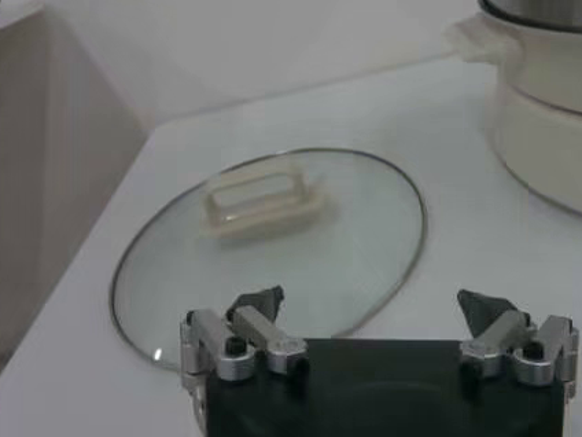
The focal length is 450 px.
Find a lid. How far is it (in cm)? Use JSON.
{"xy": [268, 250], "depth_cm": 39.2}
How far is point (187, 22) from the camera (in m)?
0.630
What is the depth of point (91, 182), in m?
0.748
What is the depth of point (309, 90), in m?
0.684
